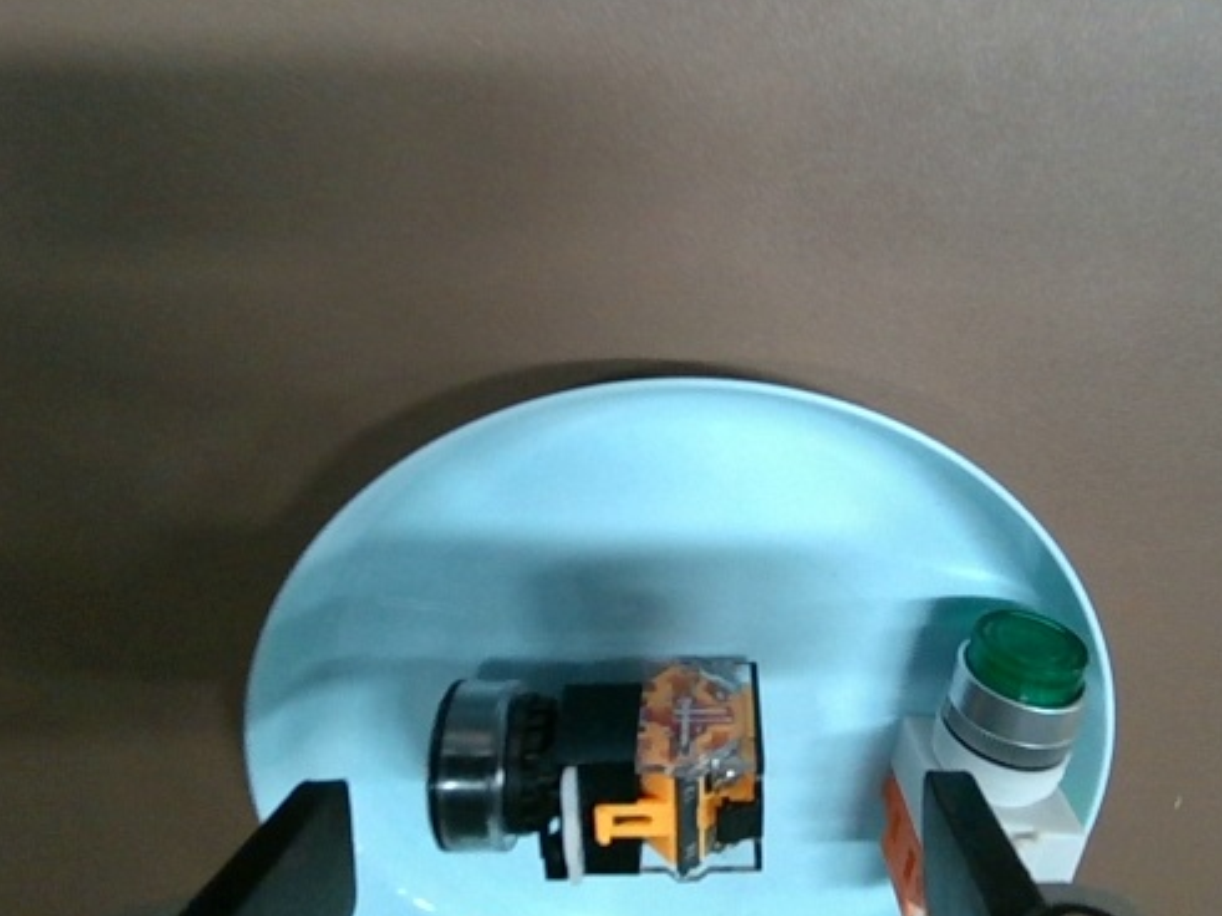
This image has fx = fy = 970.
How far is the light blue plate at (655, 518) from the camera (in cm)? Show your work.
True size ~ 17.9 cm
Edge pixels: (250, 698), (1108, 698)
Size in the image = 1108 - 250 = 858 px
Distance = focal length * true size / size in the image = 970 * 17.9 / 858 = 20.2 cm
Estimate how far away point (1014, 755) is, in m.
0.192
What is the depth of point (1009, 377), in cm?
19.4
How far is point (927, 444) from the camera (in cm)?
17.8
